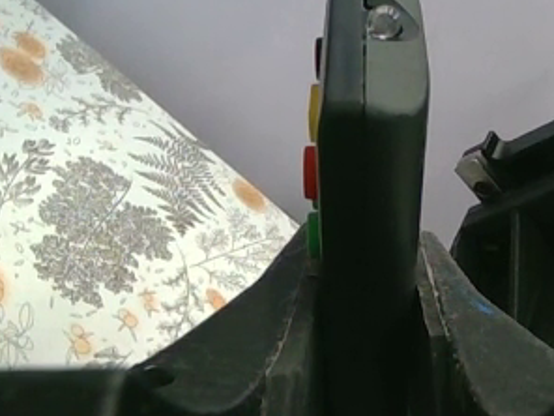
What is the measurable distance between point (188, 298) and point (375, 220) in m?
0.482

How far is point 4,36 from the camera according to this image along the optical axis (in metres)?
0.635

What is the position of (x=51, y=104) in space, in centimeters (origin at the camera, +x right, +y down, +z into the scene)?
(-17.9, -8.5, 61.4)

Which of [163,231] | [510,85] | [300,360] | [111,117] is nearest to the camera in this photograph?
[300,360]

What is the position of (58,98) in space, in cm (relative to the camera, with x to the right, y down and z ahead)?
(-17.7, -9.1, 62.8)

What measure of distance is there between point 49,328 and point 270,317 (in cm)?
38.7

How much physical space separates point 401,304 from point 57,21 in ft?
2.232

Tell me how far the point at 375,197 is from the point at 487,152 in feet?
0.450

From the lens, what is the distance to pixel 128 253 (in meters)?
0.551

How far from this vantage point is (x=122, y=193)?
59.7 centimetres

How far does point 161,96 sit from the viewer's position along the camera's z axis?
31.03 inches

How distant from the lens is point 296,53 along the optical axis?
2.445 feet

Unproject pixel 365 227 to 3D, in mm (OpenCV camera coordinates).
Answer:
(11, 2, 92)

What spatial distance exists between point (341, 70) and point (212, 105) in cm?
70.6

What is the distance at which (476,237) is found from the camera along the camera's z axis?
0.700 ft

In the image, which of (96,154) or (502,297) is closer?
(502,297)

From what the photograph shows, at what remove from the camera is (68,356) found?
0.451 m

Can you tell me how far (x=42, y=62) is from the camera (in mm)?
646

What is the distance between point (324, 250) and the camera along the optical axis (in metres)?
0.096

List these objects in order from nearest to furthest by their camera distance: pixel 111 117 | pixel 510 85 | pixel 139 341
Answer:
pixel 139 341 < pixel 111 117 < pixel 510 85

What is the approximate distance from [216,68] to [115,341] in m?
0.364

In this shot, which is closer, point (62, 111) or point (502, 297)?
point (502, 297)

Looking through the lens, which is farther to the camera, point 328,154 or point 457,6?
point 457,6
